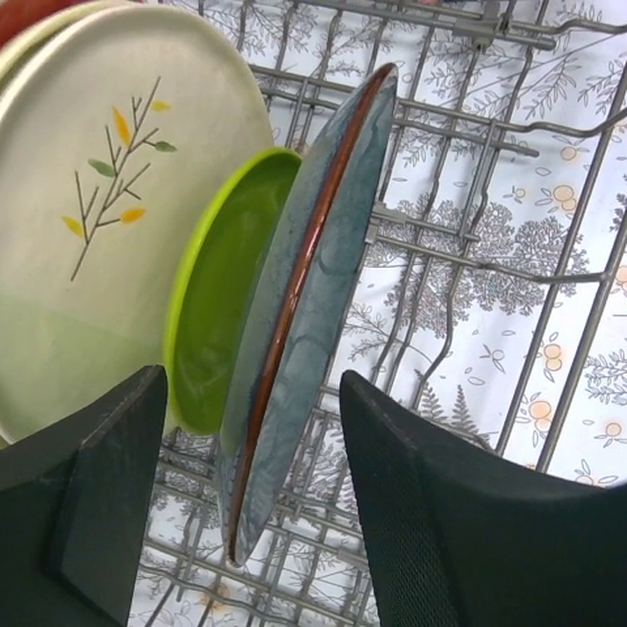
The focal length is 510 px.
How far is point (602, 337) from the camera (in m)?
0.306
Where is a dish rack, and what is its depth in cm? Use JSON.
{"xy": [561, 277], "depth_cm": 26.6}
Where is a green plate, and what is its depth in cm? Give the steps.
Location: (220, 302)
Edge pixels: (175, 425), (259, 152)
Size in pixels = √((259 − 175)² + (425 − 152)²) = 286 px
Real size ≈ 12.8 cm
Depth = focal length × real size ÷ size in pixels = 510 × 12.8 ÷ 286 = 22.8 cm
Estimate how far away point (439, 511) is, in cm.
6.9
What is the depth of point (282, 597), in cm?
34.0
